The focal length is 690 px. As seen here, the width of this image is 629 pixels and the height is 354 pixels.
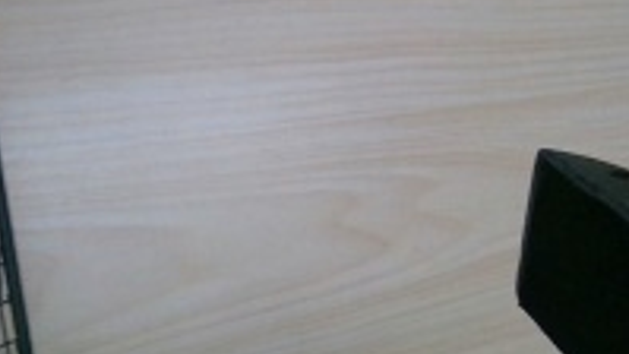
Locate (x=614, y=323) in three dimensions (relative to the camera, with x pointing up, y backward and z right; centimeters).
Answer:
(-1.7, -8.8, 3.4)

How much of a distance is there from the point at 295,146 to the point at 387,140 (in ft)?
0.140

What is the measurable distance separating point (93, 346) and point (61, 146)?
7.3 cm

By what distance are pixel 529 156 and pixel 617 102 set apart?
63mm

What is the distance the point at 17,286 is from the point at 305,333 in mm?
110

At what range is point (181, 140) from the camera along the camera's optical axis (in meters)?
0.263

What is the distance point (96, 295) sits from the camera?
23.9 centimetres

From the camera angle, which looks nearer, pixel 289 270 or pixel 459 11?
pixel 289 270

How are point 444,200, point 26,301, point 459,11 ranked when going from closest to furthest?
point 26,301, point 444,200, point 459,11

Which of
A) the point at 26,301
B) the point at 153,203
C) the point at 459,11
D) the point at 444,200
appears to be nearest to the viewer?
the point at 26,301

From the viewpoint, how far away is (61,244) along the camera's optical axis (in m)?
0.237

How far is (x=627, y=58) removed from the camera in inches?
14.53

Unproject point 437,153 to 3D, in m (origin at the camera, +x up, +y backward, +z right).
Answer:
(0.011, -0.312, 0.052)

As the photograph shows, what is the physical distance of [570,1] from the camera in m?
0.362

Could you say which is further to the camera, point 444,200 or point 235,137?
point 444,200

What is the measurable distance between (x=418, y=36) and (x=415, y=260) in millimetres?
101

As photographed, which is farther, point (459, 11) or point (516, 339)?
point (459, 11)

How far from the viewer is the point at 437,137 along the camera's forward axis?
313mm

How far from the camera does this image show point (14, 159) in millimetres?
235

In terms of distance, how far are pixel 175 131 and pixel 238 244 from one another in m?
0.050

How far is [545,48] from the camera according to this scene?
0.349 meters

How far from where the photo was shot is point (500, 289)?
31.2 cm

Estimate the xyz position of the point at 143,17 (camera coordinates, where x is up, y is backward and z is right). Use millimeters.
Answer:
(64, -266, -68)
